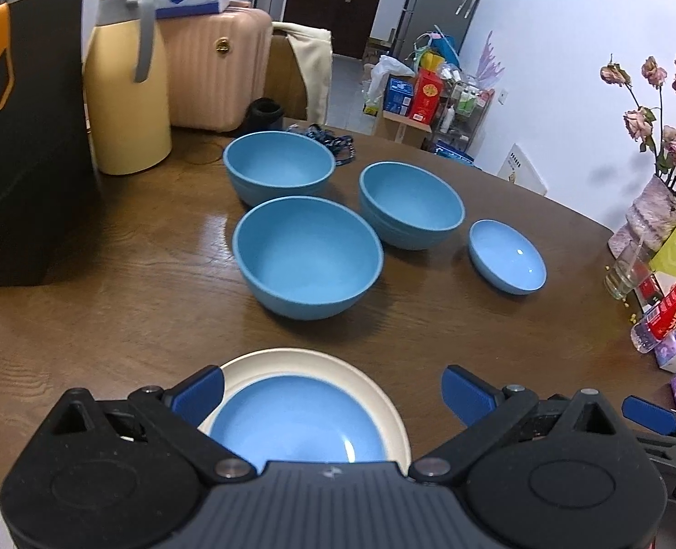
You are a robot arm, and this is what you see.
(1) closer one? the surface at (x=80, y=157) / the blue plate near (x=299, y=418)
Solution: The blue plate near (x=299, y=418).
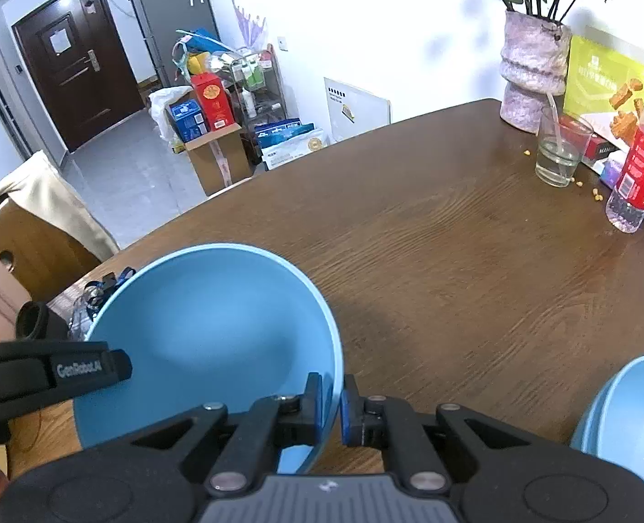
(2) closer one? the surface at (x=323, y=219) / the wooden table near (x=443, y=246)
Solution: The wooden table near (x=443, y=246).
